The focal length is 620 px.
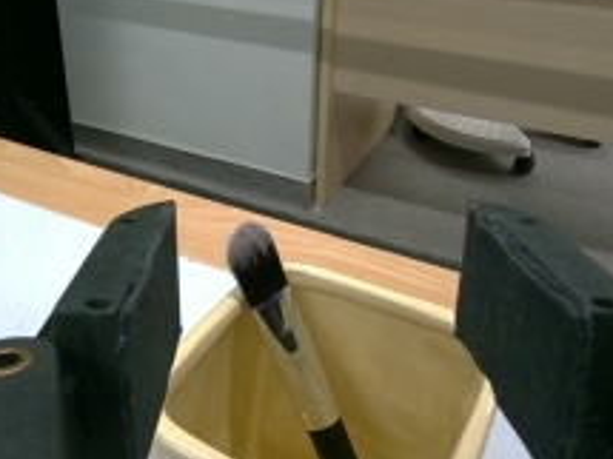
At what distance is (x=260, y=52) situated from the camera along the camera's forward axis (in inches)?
57.60

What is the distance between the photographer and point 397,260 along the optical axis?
0.418m

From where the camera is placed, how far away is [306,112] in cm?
148.9

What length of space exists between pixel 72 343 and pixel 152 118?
67.89 inches

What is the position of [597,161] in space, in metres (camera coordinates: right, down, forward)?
(0.863, -0.205, 1.895)

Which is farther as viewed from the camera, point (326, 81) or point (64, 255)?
point (326, 81)

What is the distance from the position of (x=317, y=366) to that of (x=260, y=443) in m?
0.056

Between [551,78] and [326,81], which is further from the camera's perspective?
[326,81]

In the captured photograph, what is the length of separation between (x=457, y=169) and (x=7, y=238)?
1568 mm

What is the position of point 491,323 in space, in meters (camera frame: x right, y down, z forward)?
(0.027, 0.014, 0.092)

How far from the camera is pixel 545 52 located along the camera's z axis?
47.68 inches

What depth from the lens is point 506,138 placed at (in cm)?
177.5

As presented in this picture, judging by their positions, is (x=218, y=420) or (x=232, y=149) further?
(x=232, y=149)

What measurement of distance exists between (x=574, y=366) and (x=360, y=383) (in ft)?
0.478

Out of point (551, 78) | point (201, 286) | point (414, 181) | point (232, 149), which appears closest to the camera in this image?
point (201, 286)

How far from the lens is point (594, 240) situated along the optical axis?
1.540 metres

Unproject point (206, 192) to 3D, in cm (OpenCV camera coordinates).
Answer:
(-26.7, -9.9, 163.4)

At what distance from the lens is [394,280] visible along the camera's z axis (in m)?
0.396

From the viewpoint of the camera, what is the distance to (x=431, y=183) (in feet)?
5.752

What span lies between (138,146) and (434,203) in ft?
2.790

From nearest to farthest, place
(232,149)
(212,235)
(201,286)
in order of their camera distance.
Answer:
(201,286) → (212,235) → (232,149)

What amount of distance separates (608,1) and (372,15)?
450mm

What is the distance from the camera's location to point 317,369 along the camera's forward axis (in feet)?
0.646
